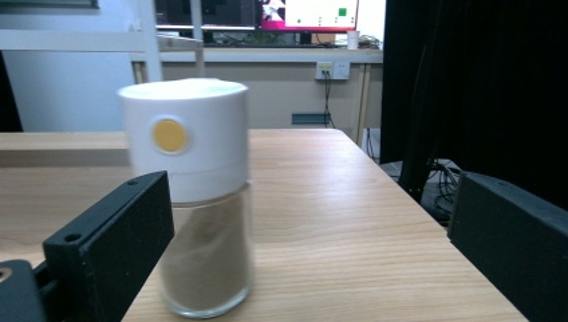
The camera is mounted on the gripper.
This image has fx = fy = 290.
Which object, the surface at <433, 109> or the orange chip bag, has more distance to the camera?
not found
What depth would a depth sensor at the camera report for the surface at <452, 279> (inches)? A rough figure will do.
8
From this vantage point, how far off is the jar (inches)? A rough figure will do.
5
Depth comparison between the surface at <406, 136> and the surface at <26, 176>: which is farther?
surface at <406, 136>
